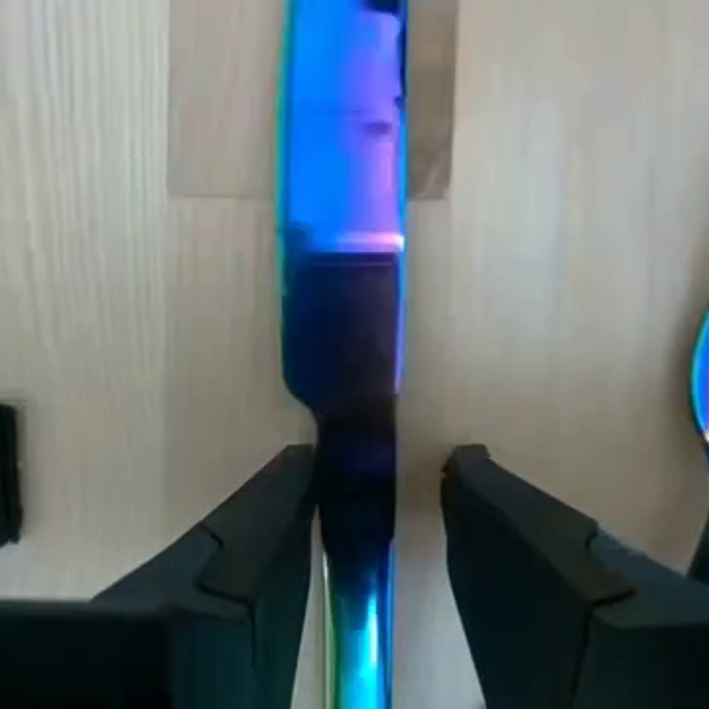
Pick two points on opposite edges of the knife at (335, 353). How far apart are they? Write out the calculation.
True span ≈ 1.7 cm
Opposite edges: (283, 353), (401, 354)
Span in the image = √((401 − 283)² + (354 − 353)²) = 118 px
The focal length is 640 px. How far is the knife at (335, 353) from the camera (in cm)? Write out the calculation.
Depth = focal length × true span / span in the image = 640 × 1.7 / 118 = 9.2 cm
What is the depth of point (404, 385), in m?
0.097
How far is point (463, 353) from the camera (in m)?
0.095
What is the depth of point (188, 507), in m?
0.098
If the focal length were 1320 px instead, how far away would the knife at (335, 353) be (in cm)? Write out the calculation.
Depth = focal length × true span / span in the image = 1320 × 1.7 / 118 = 19.0 cm
